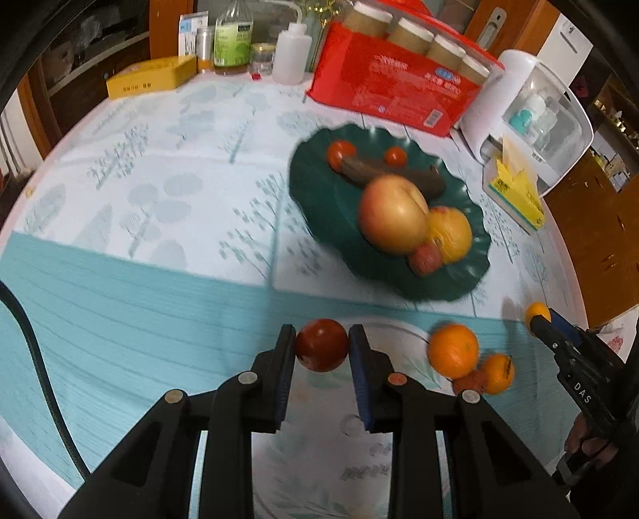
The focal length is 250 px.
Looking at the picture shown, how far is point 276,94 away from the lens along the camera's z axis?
330 mm

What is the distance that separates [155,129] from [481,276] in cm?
43.7

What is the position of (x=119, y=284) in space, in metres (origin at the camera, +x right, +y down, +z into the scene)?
(-0.162, 0.011, 0.153)

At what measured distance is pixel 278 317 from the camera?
0.575 feet

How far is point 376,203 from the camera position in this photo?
0.580 ft

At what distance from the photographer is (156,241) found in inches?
6.96

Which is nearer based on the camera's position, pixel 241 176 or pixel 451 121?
pixel 241 176

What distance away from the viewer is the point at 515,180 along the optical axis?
0.29 m

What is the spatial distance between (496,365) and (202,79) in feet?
2.02

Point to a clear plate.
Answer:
(399, 331)

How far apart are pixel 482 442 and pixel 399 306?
0.537 feet

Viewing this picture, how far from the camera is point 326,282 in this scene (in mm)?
196

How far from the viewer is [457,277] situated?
0.702 feet

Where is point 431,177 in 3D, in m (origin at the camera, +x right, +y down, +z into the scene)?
(0.129, -0.106, 0.244)

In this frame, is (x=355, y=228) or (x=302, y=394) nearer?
(x=302, y=394)

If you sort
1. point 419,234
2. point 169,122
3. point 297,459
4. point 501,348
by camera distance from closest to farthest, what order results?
1. point 297,459
2. point 419,234
3. point 501,348
4. point 169,122

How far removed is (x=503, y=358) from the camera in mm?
167

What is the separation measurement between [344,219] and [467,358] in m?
0.16

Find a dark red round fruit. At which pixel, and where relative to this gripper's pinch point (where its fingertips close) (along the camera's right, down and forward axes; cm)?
(322,344), offset (0.2, -0.2, -2.4)
